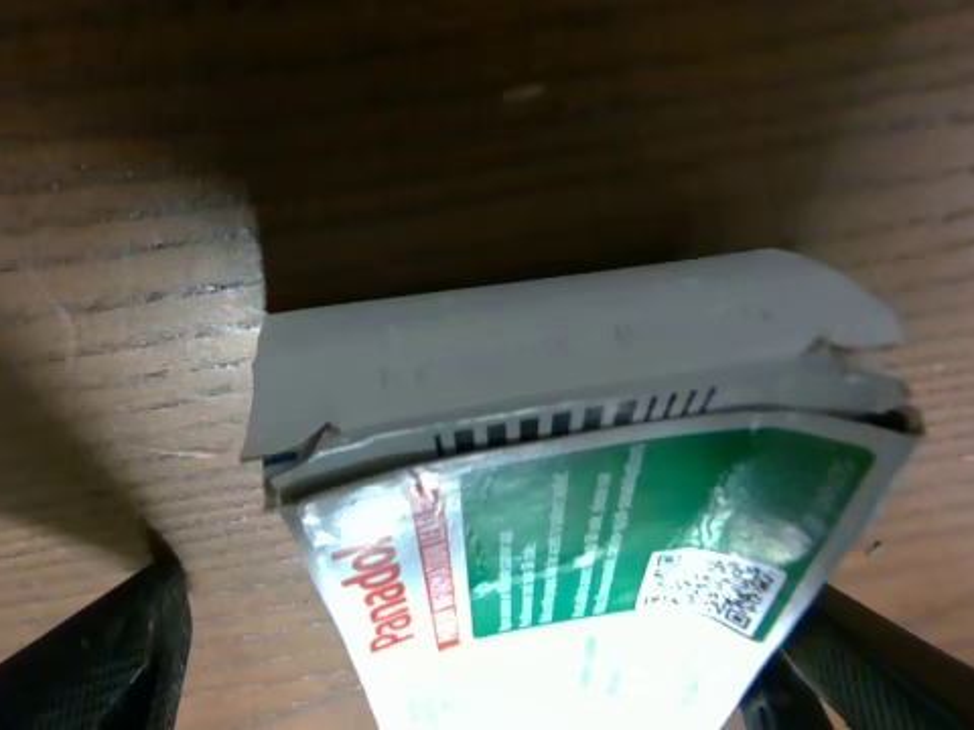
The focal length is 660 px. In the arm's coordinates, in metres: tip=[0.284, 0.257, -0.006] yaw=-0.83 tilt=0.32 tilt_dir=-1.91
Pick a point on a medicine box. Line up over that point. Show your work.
Medicine box: at (603, 505)
Spot straight below the gripper: (431, 603)
Offset right in the picture ≈ 0.013 m
Offset up in the picture ≈ 0.040 m
Picture right, in the arm's axes = (cos(yaw), sin(yaw)) = (cos(-0.83), sin(-0.83)) = (0.675, -0.738)
Picture up, in the arm's axes = (-sin(yaw), cos(yaw)) = (0.738, 0.675)
Move = offset right × picture right + offset up × picture up = 0.013 × (0.675, -0.738) + 0.040 × (0.738, 0.675) = (0.038, 0.017) m
Goal = tip + move = (0.284, 0.257) + (0.038, 0.017) = (0.322, 0.274) m
Distance to move = √(0.038² + 0.017²) = 0.042 m
Lined up before the move (within 0.02 m)? 0.042 ≥ 0.02, so no
